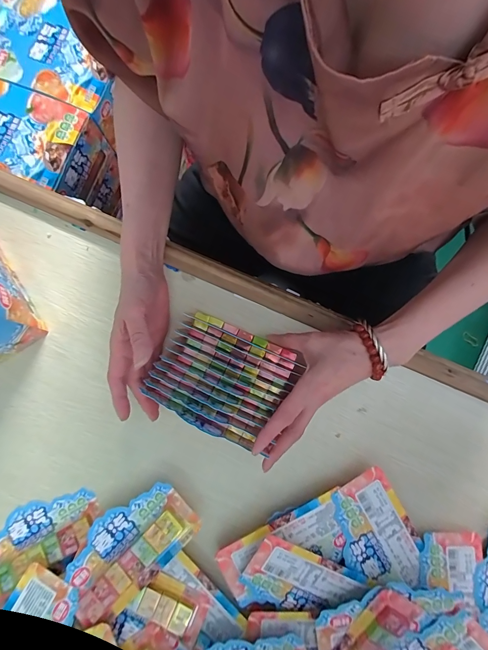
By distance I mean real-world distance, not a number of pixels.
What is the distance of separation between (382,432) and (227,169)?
1.062ft

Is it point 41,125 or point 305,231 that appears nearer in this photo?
point 305,231

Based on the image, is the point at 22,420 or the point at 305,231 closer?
the point at 305,231

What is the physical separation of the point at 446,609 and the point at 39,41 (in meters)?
0.866

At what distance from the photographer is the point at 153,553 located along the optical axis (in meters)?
0.316

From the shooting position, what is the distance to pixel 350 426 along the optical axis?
0.368 metres

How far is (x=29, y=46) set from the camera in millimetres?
469

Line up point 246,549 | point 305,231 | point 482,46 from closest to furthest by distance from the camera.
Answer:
1. point 482,46
2. point 305,231
3. point 246,549

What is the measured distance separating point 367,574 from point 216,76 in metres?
0.451

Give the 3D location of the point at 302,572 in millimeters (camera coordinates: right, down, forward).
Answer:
(57, 242, 312)

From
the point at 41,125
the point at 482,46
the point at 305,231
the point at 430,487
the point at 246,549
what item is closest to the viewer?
the point at 482,46

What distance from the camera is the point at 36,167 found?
444mm

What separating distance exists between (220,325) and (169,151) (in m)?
0.196

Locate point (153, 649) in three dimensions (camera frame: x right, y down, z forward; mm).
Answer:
(-88, 317, 312)

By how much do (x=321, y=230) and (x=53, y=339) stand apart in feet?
1.081

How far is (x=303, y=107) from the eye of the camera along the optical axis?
197 mm

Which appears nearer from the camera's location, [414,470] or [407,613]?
[407,613]

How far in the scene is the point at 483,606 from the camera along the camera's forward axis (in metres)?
0.323

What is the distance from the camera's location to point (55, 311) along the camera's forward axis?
38.8cm

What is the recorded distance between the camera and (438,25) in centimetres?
14.1

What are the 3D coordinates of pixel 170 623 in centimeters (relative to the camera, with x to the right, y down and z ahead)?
(-7.2, 29.3, 31.3)

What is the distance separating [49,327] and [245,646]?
0.390 meters

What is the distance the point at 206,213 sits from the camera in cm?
49.6
